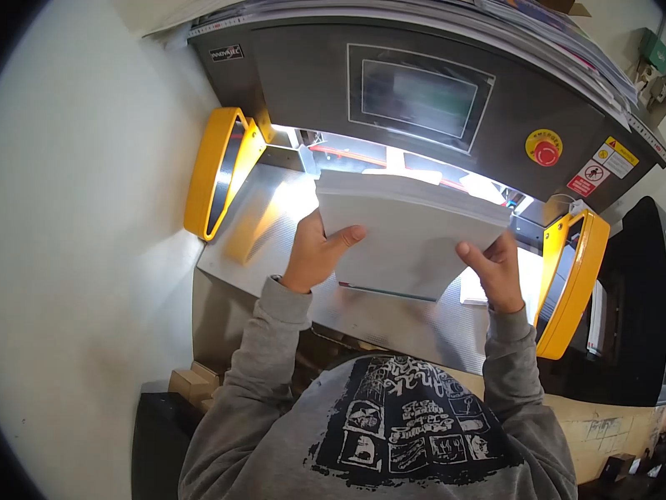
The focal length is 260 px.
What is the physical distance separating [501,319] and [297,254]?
285 mm

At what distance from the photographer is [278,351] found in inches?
13.47

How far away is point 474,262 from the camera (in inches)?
10.06

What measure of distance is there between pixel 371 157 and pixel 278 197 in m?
0.29

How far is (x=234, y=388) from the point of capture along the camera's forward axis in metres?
0.30

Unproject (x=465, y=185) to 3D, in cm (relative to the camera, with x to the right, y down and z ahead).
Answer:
(33.5, -16.5, 57.6)

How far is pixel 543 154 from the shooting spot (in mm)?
238

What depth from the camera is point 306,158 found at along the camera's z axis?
617mm

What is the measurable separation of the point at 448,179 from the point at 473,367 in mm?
456

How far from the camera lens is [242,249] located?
68.2 centimetres

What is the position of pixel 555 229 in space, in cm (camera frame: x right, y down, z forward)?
(45.3, -4.3, 37.4)

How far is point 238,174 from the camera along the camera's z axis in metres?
0.54

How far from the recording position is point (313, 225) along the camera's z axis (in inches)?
12.51

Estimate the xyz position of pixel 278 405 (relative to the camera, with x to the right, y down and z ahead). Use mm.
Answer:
(-89, 240, 338)

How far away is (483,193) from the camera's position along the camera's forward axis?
1.816 ft

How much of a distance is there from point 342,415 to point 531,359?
0.27m

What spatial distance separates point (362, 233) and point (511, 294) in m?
0.20

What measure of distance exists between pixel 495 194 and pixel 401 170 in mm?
257
